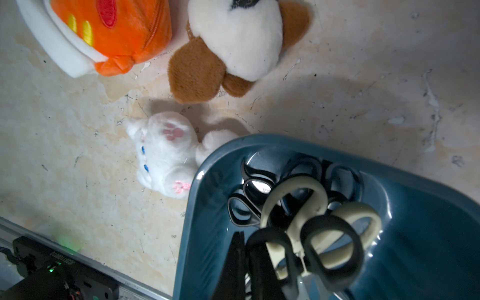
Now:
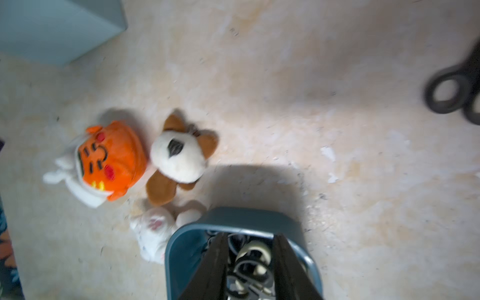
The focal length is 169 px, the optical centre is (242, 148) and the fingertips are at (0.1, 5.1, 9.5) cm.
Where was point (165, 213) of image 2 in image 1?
[188, 124]
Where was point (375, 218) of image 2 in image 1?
out of view
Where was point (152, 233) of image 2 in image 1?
[167, 145]
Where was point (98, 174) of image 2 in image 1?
[83, 3]
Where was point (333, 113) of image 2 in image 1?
out of view
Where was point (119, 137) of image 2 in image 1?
out of view
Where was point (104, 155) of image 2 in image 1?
out of view
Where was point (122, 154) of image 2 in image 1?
out of view
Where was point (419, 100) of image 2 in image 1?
out of view
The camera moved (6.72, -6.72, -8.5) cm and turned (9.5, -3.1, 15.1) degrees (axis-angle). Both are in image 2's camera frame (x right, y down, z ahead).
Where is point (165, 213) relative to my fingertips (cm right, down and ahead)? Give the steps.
Same point in image 1: (188, 124)
Lens distortion: small, but non-square pixels can throw off triangulation
Depth ≈ 22.8 cm
Right of the camera ≈ -10.5 cm
Down from the camera ≈ 8.3 cm
Offset = (right, down, depth) - fingertips = (-10.5, 8.3, 22.8) - (0.1, 5.1, 9.5) = (-10.6, 3.2, 13.3) cm
Between the fingers? no
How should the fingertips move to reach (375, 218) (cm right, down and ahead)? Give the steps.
Same point in image 1: out of view, so can't triangulate
Depth ≈ 19.1 cm
Right of the camera ≈ 15.1 cm
Down from the camera ≈ 7.5 cm
Offset = (right, down, depth) - fingertips = (15.1, 7.5, 19.1) - (0.1, 5.1, 9.5) = (15.0, 2.4, 9.6) cm
Between the fingers? no
